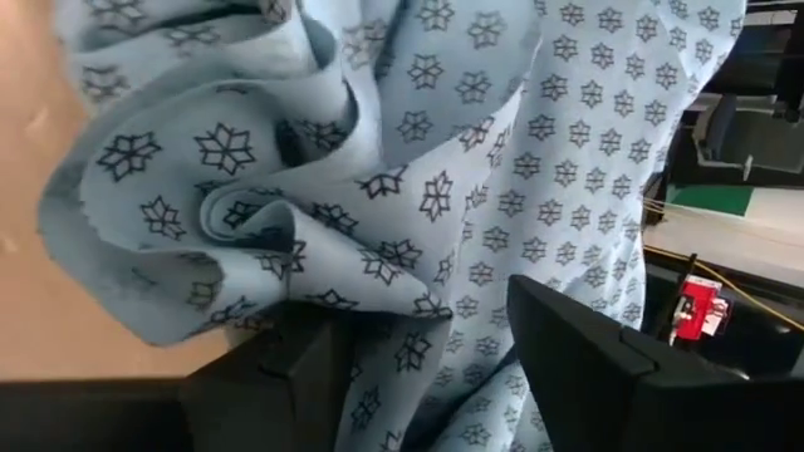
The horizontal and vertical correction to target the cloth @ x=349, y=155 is 2 cm to the left and 4 cm up.
